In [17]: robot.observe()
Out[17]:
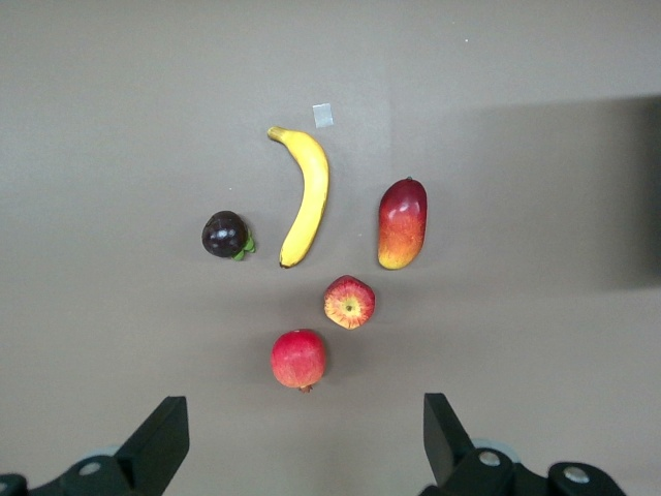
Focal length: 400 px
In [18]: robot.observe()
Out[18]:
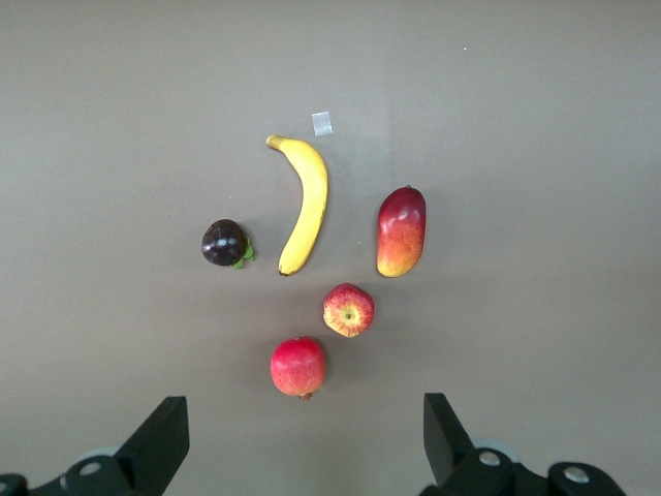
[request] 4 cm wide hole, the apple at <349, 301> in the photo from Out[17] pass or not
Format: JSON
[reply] {"value": false}
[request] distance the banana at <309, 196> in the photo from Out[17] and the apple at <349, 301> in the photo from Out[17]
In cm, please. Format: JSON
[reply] {"value_cm": 14.7}
